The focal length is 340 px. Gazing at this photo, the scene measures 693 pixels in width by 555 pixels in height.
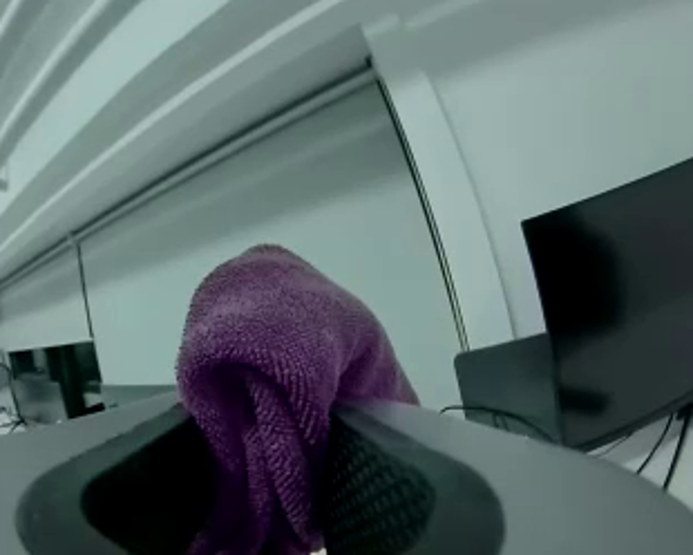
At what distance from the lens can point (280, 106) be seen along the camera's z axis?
3.196ft

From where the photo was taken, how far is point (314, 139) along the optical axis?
3.273 ft

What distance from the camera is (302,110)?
3.176 feet

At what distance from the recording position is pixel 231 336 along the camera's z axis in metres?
0.08

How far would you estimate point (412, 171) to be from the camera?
921 mm

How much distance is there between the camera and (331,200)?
3.284 feet

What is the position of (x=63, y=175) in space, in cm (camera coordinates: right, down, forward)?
(-128.8, -43.8, 115.7)

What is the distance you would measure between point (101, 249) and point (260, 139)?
1.04 metres

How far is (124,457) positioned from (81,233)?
1.89m

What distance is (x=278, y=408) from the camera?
83 mm

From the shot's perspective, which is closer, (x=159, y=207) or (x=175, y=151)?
(x=175, y=151)

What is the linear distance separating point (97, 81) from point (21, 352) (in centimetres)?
225.8

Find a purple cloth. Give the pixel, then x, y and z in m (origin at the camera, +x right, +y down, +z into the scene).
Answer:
(267,363), at (-0.019, 0.021, 0.081)

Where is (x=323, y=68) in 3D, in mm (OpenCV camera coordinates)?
(-45, -585, 843)

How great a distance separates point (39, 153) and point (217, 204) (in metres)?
0.95

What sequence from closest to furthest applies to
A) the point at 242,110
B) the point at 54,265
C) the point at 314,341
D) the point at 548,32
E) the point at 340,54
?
the point at 314,341 < the point at 548,32 < the point at 340,54 < the point at 242,110 < the point at 54,265

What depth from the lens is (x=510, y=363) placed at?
64.3cm

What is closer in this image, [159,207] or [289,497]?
[289,497]
